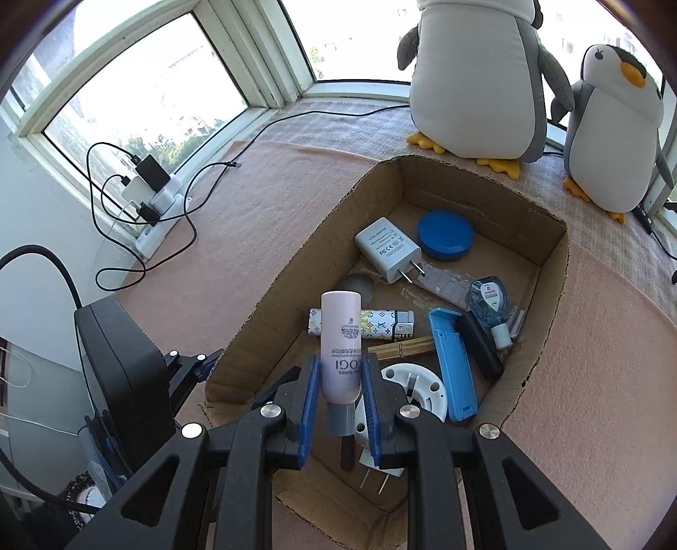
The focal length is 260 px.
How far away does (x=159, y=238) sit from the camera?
1.192 ft

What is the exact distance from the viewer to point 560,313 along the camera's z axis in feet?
0.550

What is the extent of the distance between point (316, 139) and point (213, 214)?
19.8cm

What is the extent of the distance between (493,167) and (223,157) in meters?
0.458

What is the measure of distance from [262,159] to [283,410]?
0.406 metres

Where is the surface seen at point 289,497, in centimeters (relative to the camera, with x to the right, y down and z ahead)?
(-3.1, 12.5, 12.2)

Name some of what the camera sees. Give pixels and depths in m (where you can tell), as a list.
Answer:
- pink tube (341, 334): 0.112 m
- blue case (451, 364): 0.156 m
- open cardboard box (271, 313): 0.190 m
- small clear bottle (491, 304)

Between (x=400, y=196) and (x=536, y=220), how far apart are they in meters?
0.135

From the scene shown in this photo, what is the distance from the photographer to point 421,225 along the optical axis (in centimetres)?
21.6

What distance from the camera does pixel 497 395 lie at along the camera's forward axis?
0.138m

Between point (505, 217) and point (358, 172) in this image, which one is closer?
point (505, 217)

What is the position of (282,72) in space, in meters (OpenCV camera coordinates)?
(-0.119, -0.459, 0.388)

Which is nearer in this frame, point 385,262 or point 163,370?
point 163,370

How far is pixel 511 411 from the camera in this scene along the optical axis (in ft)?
0.345

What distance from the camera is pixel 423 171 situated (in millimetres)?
205

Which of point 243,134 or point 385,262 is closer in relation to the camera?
point 385,262

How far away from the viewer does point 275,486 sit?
0.418 feet

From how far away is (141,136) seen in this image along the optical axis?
316 mm
